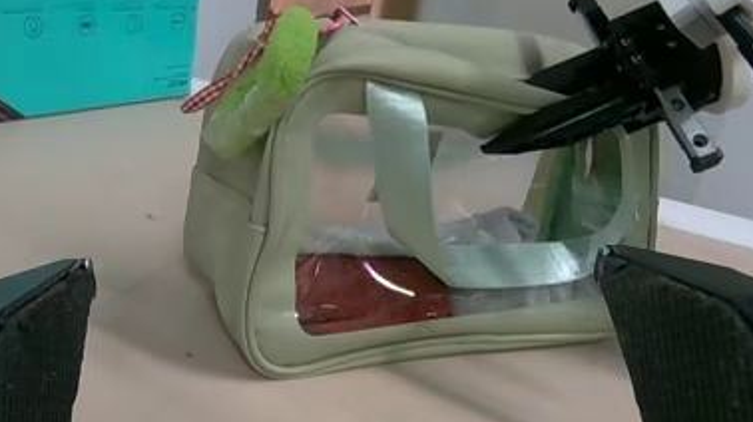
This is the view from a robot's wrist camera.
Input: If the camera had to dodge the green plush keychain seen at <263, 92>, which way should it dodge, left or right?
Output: right
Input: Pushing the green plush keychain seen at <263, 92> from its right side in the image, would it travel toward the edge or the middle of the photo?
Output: the edge
